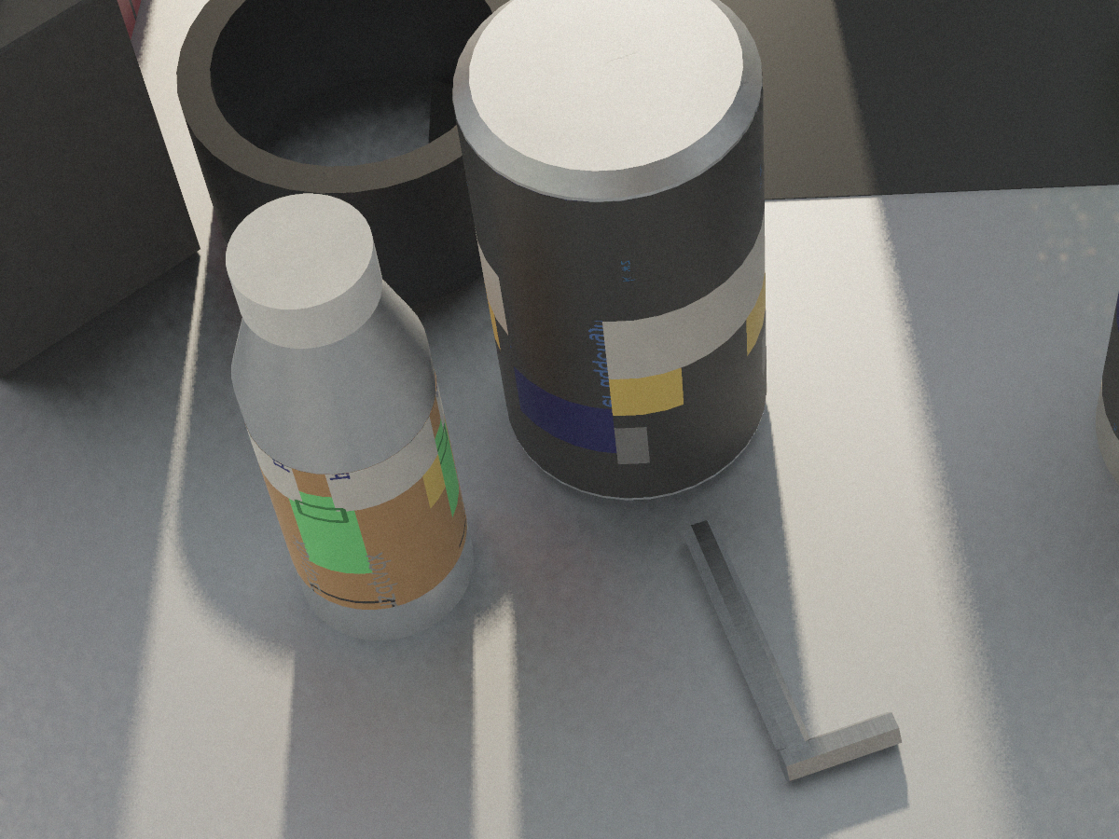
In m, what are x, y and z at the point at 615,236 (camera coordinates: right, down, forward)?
(0.012, -0.038, 0.472)

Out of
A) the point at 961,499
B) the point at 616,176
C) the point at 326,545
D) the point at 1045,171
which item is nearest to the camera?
the point at 616,176

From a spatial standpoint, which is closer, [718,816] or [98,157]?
[718,816]

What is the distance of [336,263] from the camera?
1.486 ft

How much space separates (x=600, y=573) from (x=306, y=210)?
5.26 inches

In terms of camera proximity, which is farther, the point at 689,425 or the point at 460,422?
the point at 460,422

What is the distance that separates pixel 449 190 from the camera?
571 millimetres

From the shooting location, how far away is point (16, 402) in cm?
59.4

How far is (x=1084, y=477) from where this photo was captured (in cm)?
55.3

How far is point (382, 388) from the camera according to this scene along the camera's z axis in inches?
18.57

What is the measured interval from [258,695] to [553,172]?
0.155 metres

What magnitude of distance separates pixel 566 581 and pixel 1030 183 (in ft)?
0.563

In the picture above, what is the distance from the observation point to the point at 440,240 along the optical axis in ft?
1.917

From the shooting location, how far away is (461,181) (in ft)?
1.876

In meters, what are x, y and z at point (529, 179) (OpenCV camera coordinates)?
(-0.006, -0.049, 0.466)

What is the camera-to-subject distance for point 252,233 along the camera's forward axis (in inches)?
18.08

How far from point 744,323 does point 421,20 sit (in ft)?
0.526

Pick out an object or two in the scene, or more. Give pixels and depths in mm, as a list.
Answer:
- can [621,234]: 472 mm
